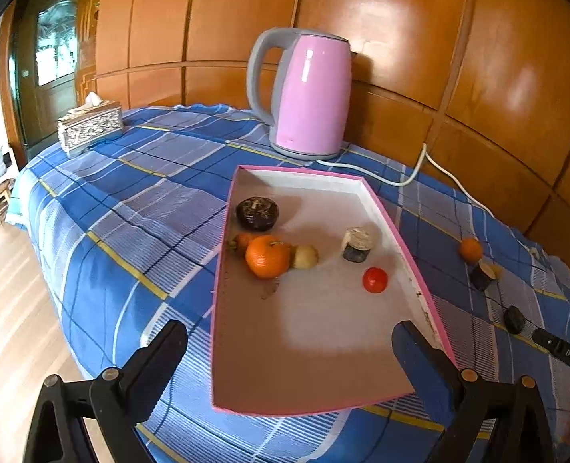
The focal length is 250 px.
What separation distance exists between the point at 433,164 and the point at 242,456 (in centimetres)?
61.8

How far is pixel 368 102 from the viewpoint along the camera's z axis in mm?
490

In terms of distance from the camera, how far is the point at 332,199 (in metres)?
0.337

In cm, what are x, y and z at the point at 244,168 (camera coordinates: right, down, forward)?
(-5.6, -8.7, 32.5)

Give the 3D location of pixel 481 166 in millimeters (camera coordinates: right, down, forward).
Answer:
(459, -163, 427)

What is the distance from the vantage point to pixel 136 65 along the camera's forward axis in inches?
26.77

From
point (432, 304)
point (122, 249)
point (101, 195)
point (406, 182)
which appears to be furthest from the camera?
point (406, 182)

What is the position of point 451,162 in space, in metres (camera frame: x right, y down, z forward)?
(0.388, -0.169, 0.466)

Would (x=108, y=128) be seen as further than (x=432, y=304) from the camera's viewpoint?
Yes

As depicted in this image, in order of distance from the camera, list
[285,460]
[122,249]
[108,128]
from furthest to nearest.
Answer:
[108,128]
[122,249]
[285,460]

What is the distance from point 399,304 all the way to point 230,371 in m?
0.168

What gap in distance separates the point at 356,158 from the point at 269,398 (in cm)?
45.8

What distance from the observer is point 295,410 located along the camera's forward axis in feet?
0.445

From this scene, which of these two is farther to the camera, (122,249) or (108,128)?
(108,128)

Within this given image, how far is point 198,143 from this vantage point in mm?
454

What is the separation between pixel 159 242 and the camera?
23.6 centimetres

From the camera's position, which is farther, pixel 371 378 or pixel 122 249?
pixel 122 249

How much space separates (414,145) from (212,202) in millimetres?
467

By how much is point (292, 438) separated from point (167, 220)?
25.3 centimetres

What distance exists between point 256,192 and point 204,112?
47.6cm

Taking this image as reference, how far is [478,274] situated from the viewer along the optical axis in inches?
10.16

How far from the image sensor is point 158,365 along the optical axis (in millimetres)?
72

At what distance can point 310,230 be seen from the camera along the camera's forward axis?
0.920ft
